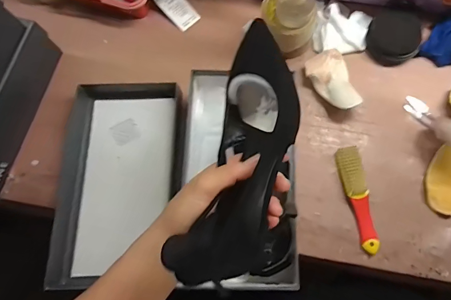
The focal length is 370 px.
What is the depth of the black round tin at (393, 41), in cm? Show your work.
Opposite edges: (365, 38), (422, 38)
Physical size across the line of sight ≈ 9.8 cm
Size in pixels = 422 − 365 = 57 px
Depth = focal length × physical size / size in pixels = 370 × 9.8 / 57 = 63.6 cm
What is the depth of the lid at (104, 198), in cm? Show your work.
Opposite edges: (112, 84), (83, 289)
Physical size across the line of sight ≈ 32.4 cm
Size in pixels = √((112 − 83)² + (289 − 84)²) = 207 px
Depth = focal length × physical size / size in pixels = 370 × 32.4 / 207 = 57.9 cm
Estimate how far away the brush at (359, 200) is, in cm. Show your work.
Opposite edges: (344, 147), (371, 255)
Physical size across the line of sight ≈ 17.0 cm
Size in pixels = √((371 − 344)² + (255 − 147)²) = 111 px
Depth = focal length × physical size / size in pixels = 370 × 17.0 / 111 = 56.7 cm
